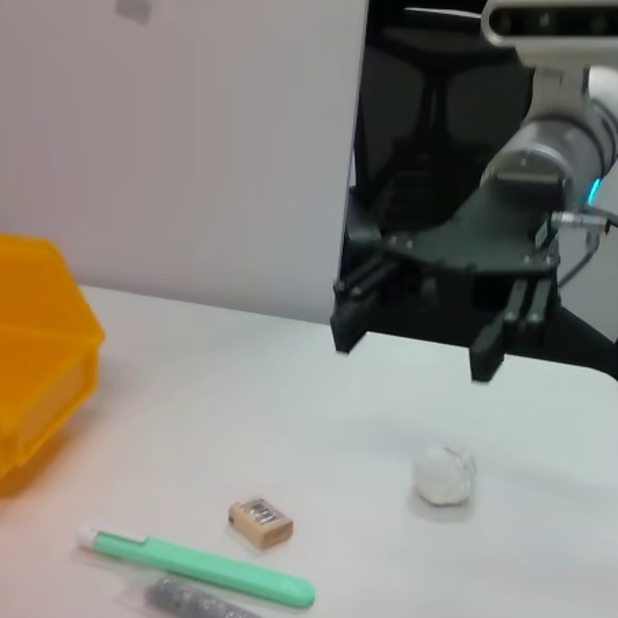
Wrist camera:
Teleop here, how wide is the paper ball so I can set the jaws in m? Tell me briefly.
Just about 0.040 m.

Camera distance of the paper ball in m? Answer in a sentence.
It's about 0.515 m away.

